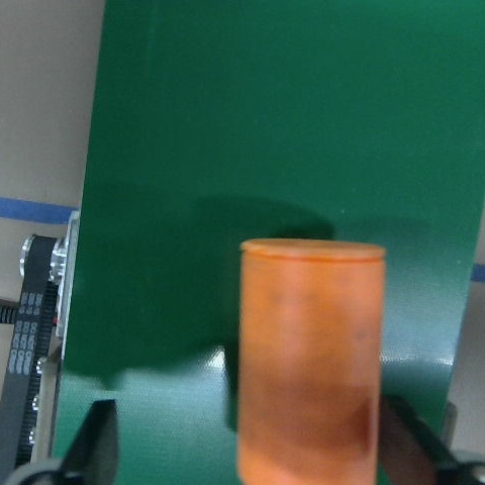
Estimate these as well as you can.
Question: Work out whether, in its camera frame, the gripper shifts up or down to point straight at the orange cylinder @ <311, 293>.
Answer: up

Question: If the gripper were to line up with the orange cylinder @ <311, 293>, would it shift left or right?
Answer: right

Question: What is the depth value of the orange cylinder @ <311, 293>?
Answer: about 5.5 inches

